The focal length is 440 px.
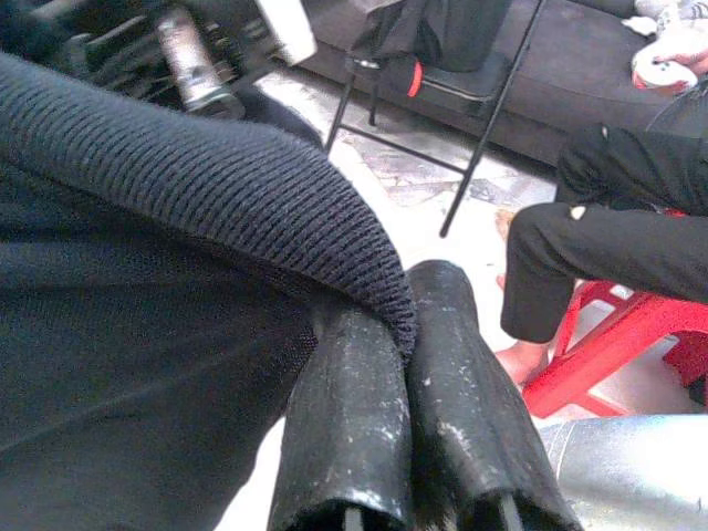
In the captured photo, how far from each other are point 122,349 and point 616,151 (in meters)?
0.941

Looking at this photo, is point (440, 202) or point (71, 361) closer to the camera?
point (71, 361)

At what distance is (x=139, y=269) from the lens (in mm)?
96

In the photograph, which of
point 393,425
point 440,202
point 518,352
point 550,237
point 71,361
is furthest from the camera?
point 440,202

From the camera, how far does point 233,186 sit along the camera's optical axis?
0.213 feet

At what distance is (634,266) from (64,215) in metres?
0.703

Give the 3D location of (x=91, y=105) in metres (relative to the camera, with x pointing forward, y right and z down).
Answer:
(0.070, -0.042, -0.026)

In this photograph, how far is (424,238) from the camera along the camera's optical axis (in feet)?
3.576

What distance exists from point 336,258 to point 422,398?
0.023 metres

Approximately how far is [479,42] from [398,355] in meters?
1.037

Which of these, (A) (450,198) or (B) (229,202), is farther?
(A) (450,198)

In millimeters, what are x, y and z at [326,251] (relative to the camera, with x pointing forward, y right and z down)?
(65, -4, -3)

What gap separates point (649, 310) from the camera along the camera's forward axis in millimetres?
732

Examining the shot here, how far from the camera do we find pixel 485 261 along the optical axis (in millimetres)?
1071

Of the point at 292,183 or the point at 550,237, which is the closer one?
the point at 292,183

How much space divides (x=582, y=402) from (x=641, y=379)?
0.621 feet

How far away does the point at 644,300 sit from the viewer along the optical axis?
75.5cm

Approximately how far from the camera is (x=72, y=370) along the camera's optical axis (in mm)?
102

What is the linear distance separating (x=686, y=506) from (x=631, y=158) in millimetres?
729

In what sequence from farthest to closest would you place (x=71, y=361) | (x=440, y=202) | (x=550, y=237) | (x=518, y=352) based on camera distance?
(x=440, y=202)
(x=518, y=352)
(x=550, y=237)
(x=71, y=361)

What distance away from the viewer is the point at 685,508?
26.2cm

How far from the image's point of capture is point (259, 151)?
0.069 metres

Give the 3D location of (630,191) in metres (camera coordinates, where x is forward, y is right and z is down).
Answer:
(0.832, 0.516, -0.146)
